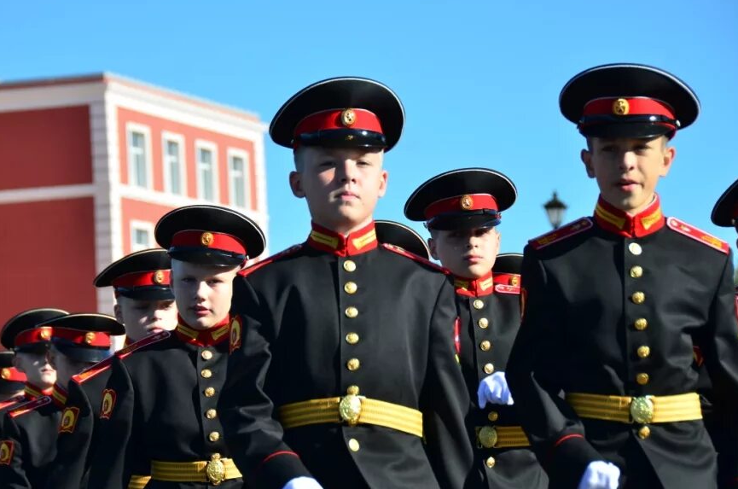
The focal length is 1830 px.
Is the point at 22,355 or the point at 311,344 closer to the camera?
the point at 311,344

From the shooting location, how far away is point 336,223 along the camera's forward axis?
311 inches

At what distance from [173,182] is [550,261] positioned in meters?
58.4

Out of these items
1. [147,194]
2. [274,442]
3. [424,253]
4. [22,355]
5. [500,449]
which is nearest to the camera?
[274,442]

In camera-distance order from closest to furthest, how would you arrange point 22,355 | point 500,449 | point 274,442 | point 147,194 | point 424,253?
point 274,442, point 500,449, point 424,253, point 22,355, point 147,194

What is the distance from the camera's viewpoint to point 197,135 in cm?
6706

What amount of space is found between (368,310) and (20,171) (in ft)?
182

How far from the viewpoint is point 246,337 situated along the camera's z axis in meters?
7.74

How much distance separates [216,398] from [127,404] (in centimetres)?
49

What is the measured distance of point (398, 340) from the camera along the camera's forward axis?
25.4 feet

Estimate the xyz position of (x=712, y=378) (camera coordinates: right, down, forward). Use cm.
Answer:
(149, 58, 795)

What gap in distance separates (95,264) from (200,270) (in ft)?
169

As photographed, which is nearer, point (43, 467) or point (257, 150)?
point (43, 467)

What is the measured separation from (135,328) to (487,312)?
271 cm

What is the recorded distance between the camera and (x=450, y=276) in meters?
8.12

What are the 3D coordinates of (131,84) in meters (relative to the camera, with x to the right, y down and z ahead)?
(-8.16, -5.49, 62.94)

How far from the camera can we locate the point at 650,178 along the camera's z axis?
8007 mm

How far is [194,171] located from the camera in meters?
67.1

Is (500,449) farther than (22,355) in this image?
No

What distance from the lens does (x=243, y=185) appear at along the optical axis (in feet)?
229

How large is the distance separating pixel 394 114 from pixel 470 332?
3.01 m

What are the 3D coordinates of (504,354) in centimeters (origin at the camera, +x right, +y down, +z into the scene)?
(81, 65, 1089)

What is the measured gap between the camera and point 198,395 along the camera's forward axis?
400 inches
